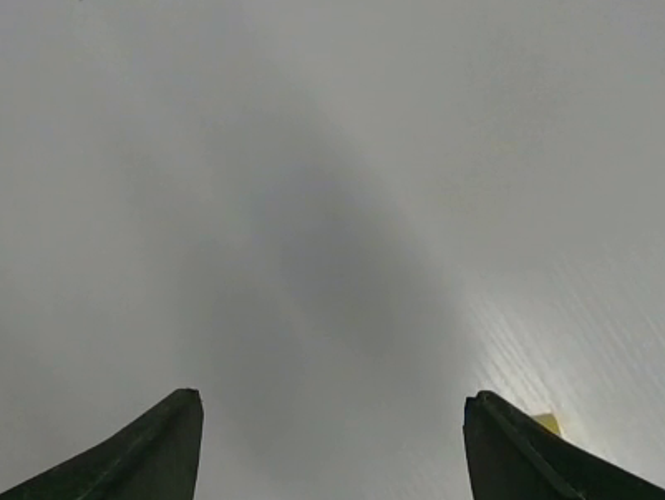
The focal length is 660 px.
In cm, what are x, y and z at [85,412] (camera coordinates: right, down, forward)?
(-13.5, 8.9, 35.2)

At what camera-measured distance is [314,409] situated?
33.4cm

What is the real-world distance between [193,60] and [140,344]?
6.21 inches

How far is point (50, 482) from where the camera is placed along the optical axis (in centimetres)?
9.0

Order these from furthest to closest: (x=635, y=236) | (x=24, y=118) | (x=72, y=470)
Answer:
(x=24, y=118)
(x=635, y=236)
(x=72, y=470)

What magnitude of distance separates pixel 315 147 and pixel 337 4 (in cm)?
7.8

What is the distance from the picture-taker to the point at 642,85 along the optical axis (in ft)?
1.08

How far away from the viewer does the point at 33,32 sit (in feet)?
1.26

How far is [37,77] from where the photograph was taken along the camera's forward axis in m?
0.38

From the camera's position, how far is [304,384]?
13.25 inches

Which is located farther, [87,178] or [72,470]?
[87,178]

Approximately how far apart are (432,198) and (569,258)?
0.247ft

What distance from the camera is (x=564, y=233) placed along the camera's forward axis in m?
0.33

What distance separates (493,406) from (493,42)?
0.26 m

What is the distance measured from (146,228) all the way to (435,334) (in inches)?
6.53

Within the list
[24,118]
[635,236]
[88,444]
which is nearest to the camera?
[635,236]

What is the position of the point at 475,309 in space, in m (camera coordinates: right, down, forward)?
(0.072, 0.030, 0.328)

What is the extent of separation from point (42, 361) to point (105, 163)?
115 mm

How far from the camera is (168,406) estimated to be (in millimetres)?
133

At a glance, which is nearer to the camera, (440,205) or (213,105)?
(440,205)

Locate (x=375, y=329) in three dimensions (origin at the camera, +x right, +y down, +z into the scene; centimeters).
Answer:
(2.2, 4.1, 33.5)

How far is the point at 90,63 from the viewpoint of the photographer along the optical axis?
377mm
